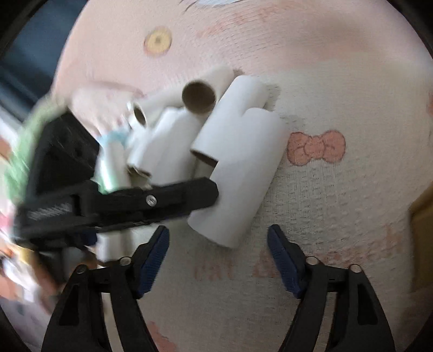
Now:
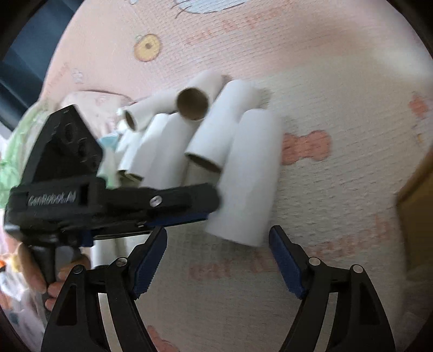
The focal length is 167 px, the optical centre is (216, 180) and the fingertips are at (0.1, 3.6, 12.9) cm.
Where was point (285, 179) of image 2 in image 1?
[296, 181]
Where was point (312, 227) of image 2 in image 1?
[320, 235]
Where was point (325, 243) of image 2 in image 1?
[332, 253]
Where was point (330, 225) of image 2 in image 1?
[339, 234]
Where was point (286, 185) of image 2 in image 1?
[296, 188]
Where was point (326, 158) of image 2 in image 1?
[340, 161]
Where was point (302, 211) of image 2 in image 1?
[311, 217]
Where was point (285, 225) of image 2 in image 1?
[293, 231]
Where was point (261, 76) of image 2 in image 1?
[271, 71]
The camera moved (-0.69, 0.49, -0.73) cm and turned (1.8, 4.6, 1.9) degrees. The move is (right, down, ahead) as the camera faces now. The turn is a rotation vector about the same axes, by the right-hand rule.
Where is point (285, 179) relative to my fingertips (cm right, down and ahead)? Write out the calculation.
In image 1: (296, 181)
Lens distortion: small
Corrected for the turn = (296, 181) rotated by (-1.8, -4.6, -1.9) degrees = (280, 184)
Shift in x = 280 - 285 = -5 px, too small to triangulate
Estimated depth: about 16.5 cm
Right of the camera: about 7.4 cm
Down from the camera: about -0.1 cm
Offset = (right, down, depth) - fingertips = (7.4, -0.1, 16.5) - (0.1, 3.6, 12.9) = (7.3, -3.7, 3.6) cm
Between the fingers? no
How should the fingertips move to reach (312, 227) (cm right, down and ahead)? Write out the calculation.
In image 1: (320, 235)
Lens distortion: too large to triangulate
Estimated depth: about 13.1 cm
Right of the camera: about 8.9 cm
Down from the camera: about 4.3 cm
Offset = (right, down, depth) - fingertips = (8.9, 4.3, 13.1) - (0.1, 3.6, 12.9) = (8.8, 0.7, 0.2) cm
Between the fingers? no
